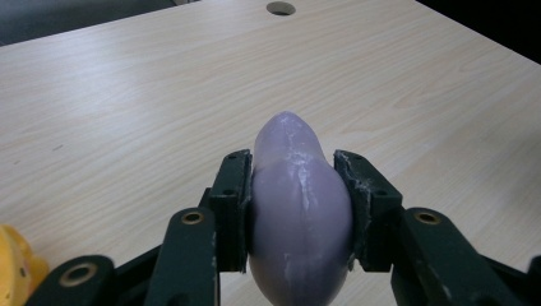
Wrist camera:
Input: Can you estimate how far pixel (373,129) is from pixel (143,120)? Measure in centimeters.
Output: Straight line: 25.2 cm.
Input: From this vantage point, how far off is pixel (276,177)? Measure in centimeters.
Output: 8.0 cm or so.
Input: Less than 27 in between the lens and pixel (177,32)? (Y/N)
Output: Y
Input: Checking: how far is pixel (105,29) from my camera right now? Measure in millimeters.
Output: Pixel (105,29) sits about 389 mm away.
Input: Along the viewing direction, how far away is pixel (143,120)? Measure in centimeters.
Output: It's about 29.3 cm away.
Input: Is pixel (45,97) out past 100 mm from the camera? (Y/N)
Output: Y
